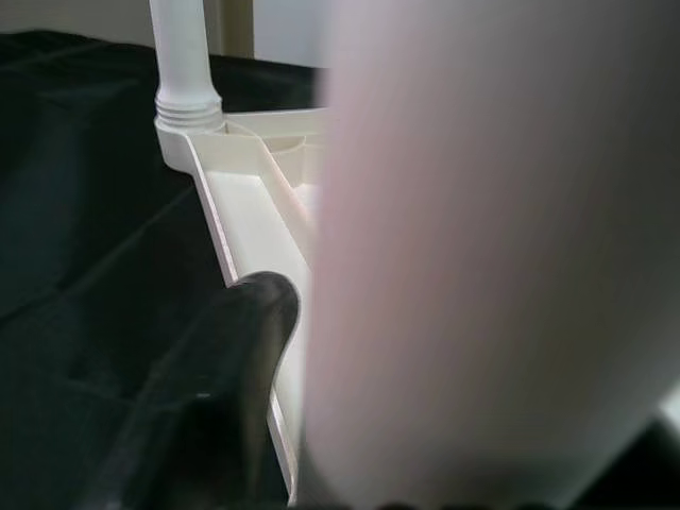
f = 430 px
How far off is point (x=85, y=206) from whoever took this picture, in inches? Estimated at 10 inches.
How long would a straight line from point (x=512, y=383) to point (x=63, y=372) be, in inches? It comes to 6 inches.
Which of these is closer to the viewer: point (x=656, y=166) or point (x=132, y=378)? Point (x=656, y=166), I think.
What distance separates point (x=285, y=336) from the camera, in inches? I'd say 3 inches.
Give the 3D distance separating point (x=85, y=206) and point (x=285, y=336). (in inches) That's roughly 9 inches.
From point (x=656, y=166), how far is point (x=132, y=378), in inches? About 7 inches.
